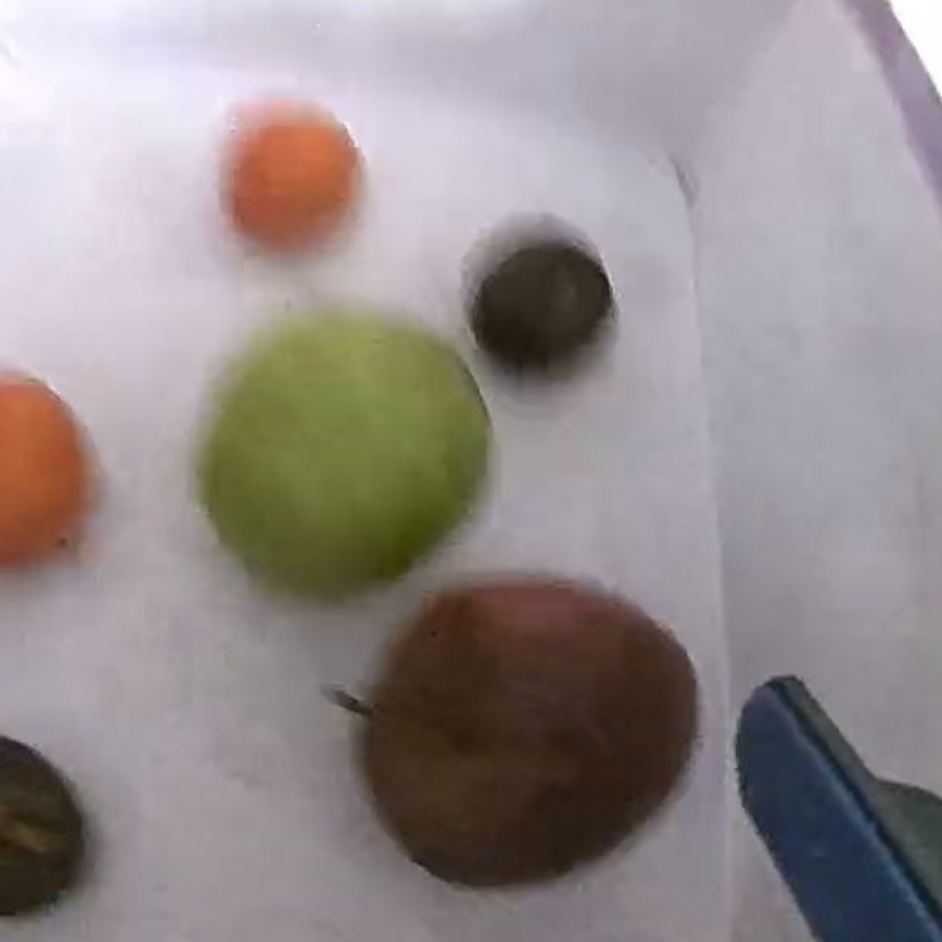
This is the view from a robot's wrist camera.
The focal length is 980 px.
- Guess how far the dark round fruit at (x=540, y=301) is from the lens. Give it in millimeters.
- 250 mm
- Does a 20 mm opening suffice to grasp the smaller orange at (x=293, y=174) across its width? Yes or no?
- no
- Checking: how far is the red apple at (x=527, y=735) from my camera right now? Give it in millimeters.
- 170 mm
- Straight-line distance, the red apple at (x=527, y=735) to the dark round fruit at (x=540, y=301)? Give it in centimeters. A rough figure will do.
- 12 cm
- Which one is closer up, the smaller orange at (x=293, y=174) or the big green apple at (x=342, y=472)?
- the big green apple
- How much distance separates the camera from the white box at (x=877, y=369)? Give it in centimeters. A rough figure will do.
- 20 cm
